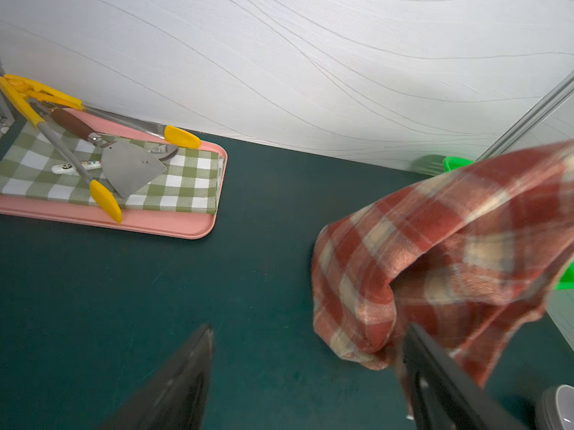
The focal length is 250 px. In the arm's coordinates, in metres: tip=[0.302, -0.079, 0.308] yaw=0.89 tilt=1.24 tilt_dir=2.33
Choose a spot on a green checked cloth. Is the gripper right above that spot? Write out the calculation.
Green checked cloth: pixel (187, 180)
Spot straight below the gripper: (223, 416)
Error right in the image ≈ -0.138 m
Error up in the image ≈ 0.313 m
Image right, in the arm's axes = (cos(yaw), sin(yaw)) = (cos(0.89), sin(0.89)) = (0.629, 0.777)
Image up, in the arm's axes = (-sin(yaw), cos(yaw)) = (-0.777, 0.629)
Move = error right × image right + error up × image up = -0.138 × (0.629, 0.777) + 0.313 × (-0.777, 0.629) = (-0.330, 0.090) m
New position = tip + move = (0.302, -0.079) + (-0.330, 0.090) = (-0.028, 0.011) m
Length of the move = √((-0.330)² + 0.090²) = 0.342 m
Lined up (within 0.02 m)? 0.342 ≥ 0.02, so no
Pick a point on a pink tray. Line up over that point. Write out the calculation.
Pink tray: pixel (171, 230)
Spot straight below the gripper: (223, 416)
Error right in the image ≈ -0.131 m
Error up in the image ≈ 0.216 m
Image right, in the arm's axes = (cos(yaw), sin(yaw)) = (cos(0.89), sin(0.89)) = (0.629, 0.777)
Image up, in the arm's axes = (-sin(yaw), cos(yaw)) = (-0.777, 0.629)
Move = error right × image right + error up × image up = -0.131 × (0.629, 0.777) + 0.216 × (-0.777, 0.629) = (-0.250, 0.034) m
New position = tip + move = (0.302, -0.079) + (-0.250, 0.034) = (0.052, -0.045) m
Length of the move = √((-0.250)² + 0.034²) = 0.252 m
Lined up already (within 0.02 m)? 0.252 ≥ 0.02, so no
